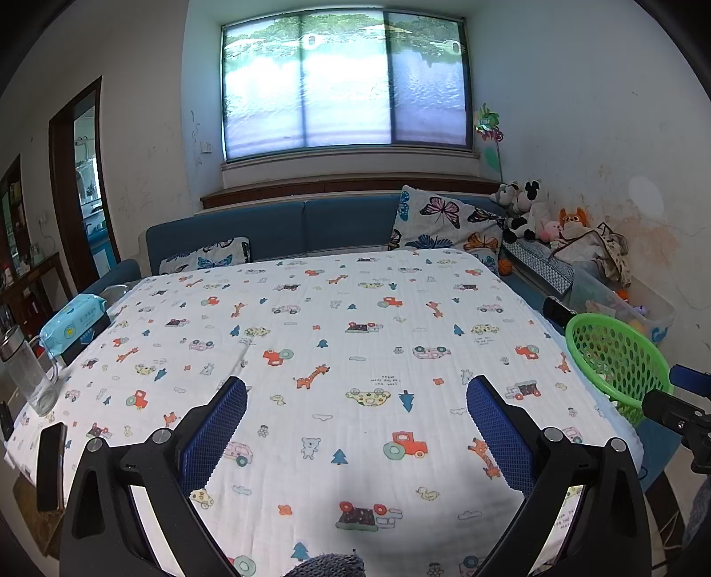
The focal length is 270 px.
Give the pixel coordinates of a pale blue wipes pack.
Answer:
(73,322)

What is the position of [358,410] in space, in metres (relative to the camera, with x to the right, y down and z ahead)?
(0.005, 0.122, 0.290)

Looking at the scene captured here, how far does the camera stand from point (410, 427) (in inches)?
10.39

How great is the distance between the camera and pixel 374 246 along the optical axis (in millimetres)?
1394

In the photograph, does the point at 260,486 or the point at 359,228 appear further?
the point at 359,228

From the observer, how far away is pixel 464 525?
0.161 m

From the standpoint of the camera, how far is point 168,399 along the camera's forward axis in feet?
0.965

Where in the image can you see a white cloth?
(355, 346)

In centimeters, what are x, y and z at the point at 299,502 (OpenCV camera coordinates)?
(-4.9, 18.0, 19.4)

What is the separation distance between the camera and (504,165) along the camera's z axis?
1470mm

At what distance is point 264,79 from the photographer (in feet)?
5.059

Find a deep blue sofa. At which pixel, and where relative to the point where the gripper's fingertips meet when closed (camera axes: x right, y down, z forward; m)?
(284, 231), offset (-0.367, -0.405, 1.242)

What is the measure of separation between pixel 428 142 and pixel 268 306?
203.8 cm

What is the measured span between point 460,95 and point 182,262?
236.3 centimetres

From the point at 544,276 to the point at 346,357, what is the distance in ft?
3.598

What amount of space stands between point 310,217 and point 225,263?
49.6 centimetres

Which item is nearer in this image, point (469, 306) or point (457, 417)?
point (457, 417)

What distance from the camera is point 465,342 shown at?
14.93 inches

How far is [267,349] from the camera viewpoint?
38.7 cm

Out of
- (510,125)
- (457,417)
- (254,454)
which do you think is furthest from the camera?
(510,125)
